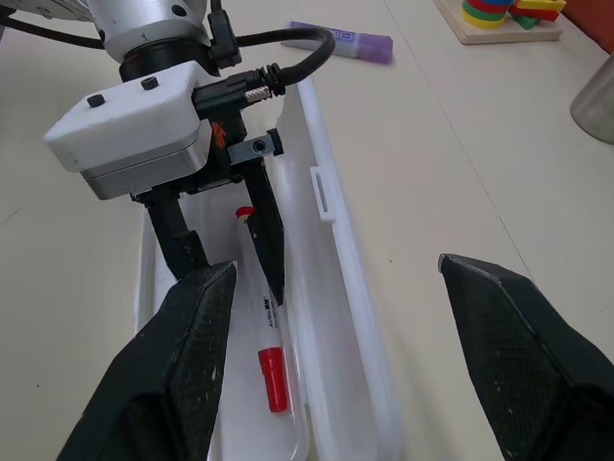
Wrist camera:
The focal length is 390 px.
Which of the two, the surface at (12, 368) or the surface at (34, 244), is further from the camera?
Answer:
The surface at (34, 244) lies farther out.
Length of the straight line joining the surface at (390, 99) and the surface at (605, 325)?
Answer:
About 0.244 m.
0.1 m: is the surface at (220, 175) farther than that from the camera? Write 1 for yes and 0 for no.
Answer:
1
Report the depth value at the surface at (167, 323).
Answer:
Its depth is about 0.068 m.
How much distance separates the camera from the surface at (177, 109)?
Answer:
0.118 m.
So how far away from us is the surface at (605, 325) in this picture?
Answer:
0.262 m from the camera.
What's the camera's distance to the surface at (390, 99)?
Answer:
I'd estimate 0.357 m.
